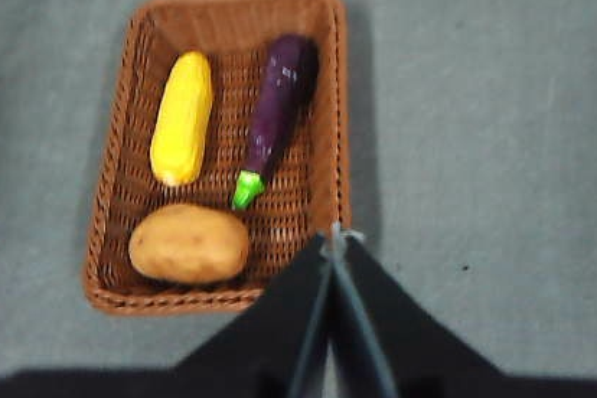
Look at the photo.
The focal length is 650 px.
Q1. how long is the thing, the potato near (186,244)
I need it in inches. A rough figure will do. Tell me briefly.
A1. About 3 inches, I think.

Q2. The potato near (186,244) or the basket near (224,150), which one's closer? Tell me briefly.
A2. That's the potato.

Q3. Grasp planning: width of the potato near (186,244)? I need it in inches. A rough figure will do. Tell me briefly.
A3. 2 inches, roughly.

